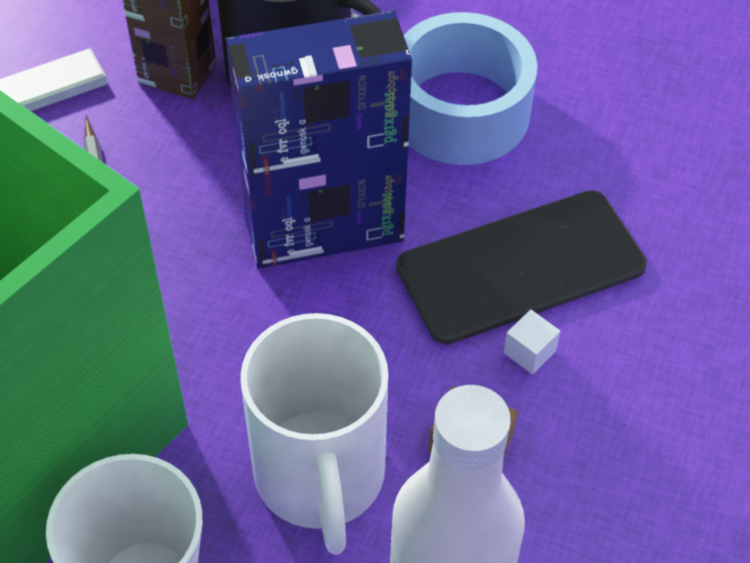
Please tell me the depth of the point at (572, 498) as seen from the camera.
approximately 778 millimeters
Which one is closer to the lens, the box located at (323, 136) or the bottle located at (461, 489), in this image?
the bottle
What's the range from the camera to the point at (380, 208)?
approximately 847 millimeters
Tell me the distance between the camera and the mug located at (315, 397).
approximately 791 millimeters
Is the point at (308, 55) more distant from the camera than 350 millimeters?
yes
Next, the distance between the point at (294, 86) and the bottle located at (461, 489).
approximately 273 millimeters
